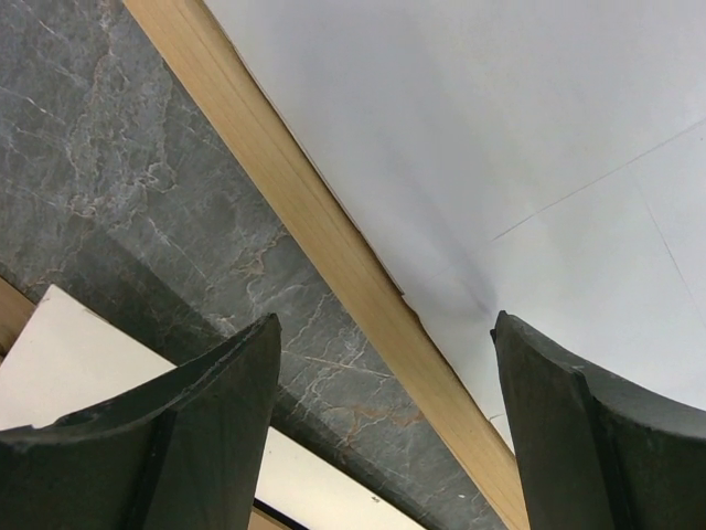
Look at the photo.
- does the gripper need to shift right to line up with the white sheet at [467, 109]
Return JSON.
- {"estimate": true}
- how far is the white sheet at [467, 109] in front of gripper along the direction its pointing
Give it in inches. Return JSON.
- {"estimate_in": 1.8}
